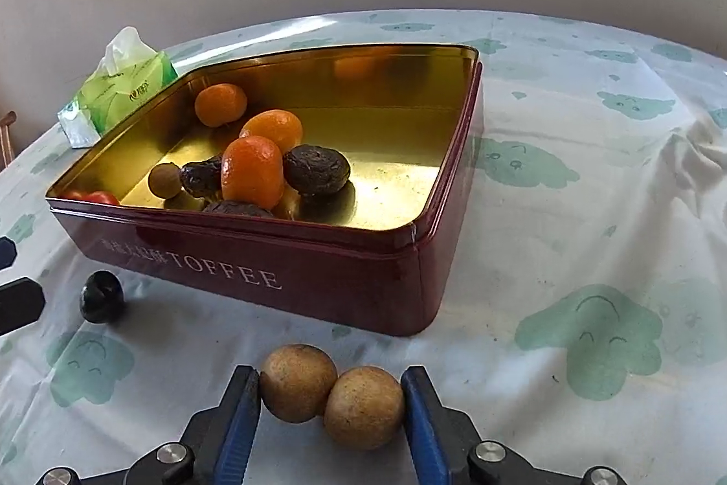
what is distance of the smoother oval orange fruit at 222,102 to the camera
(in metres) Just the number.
0.279
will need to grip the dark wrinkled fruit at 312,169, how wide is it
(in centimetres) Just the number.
3.4
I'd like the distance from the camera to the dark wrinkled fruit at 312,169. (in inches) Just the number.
7.7
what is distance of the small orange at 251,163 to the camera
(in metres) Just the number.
0.185
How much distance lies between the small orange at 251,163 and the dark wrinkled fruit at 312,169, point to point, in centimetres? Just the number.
3.1
